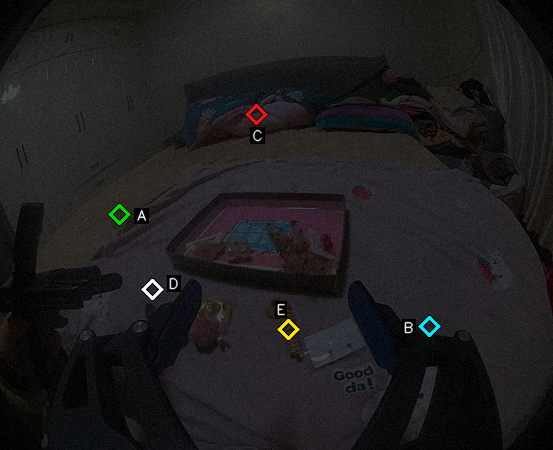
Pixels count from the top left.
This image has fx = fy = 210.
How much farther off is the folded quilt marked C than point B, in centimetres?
106 cm.
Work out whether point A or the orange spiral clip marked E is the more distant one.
Point A.
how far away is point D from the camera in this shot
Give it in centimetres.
32 cm.
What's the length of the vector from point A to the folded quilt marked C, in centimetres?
102 cm.
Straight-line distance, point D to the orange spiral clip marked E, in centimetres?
25 cm.
